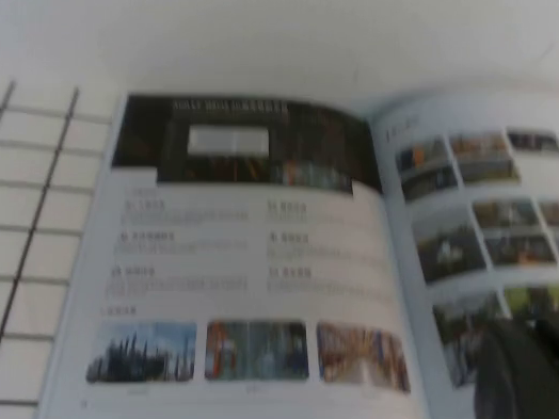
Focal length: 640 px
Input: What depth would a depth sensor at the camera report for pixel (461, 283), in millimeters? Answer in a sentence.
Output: It's 404 mm away.
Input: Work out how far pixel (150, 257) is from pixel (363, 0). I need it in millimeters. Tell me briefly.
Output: roughly 241 mm
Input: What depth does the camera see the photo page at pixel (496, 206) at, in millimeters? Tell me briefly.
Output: Close to 434 mm.
